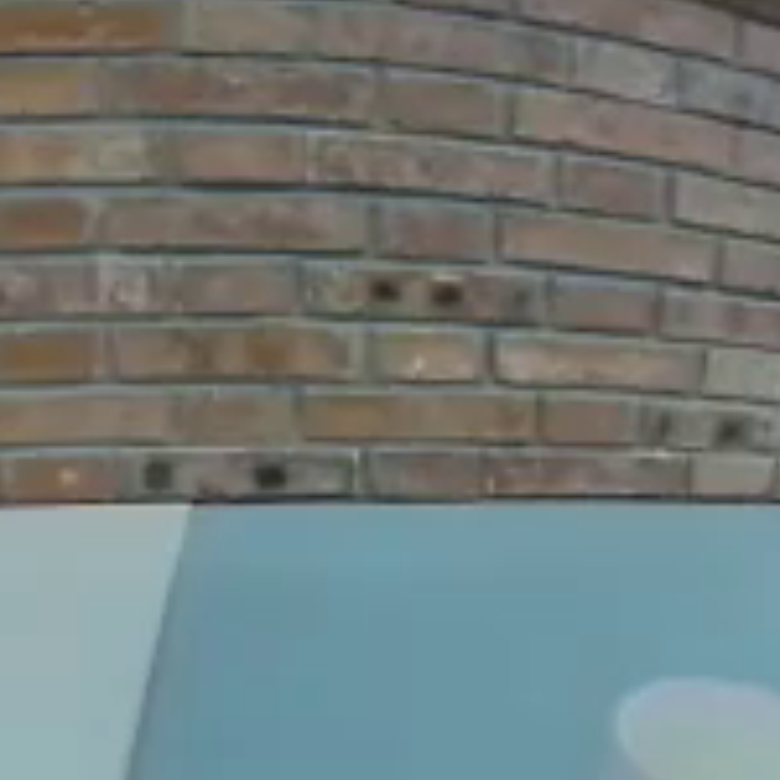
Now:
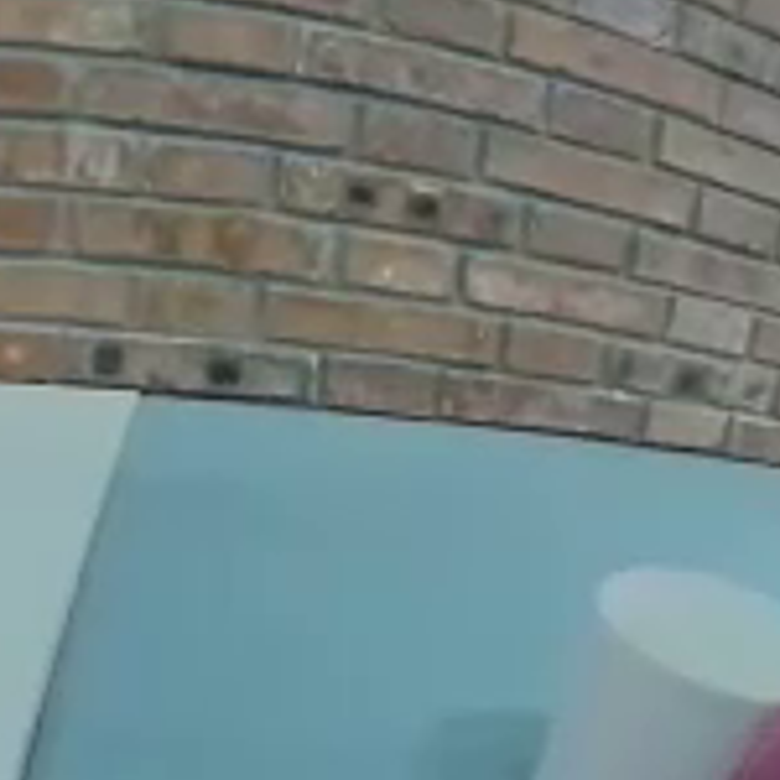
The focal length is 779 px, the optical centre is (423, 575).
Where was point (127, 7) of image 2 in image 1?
[138, 136]
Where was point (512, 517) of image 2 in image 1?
[559, 605]
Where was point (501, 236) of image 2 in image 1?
[527, 313]
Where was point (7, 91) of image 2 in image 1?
[34, 229]
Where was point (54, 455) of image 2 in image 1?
[111, 577]
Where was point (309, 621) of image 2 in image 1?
[362, 748]
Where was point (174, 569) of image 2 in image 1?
[231, 702]
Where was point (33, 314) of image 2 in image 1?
[83, 439]
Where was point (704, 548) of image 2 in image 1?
[755, 615]
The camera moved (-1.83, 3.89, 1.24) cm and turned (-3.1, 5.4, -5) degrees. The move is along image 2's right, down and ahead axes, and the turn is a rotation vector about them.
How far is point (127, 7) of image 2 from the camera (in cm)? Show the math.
Match in image 1: (138, 136)
Lens distortion: too large to triangulate
Estimated depth ≈ 53.5 cm
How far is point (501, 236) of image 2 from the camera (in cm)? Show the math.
Match in image 1: (527, 313)
Lens distortion: too large to triangulate
Estimated depth ≈ 69.8 cm
